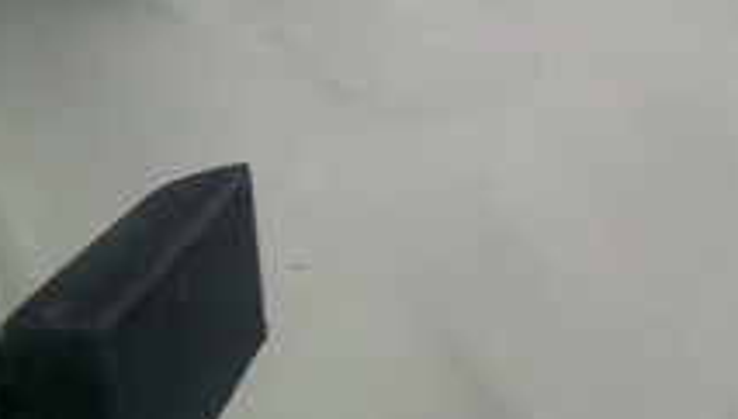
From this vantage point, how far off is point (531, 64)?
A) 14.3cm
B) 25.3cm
B)
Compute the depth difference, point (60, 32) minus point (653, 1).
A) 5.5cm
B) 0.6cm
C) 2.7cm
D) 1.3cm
A)
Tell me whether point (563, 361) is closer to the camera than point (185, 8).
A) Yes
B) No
A)
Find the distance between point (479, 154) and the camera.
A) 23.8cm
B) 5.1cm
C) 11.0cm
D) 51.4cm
A)
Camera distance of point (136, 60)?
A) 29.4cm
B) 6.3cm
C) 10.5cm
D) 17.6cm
A)
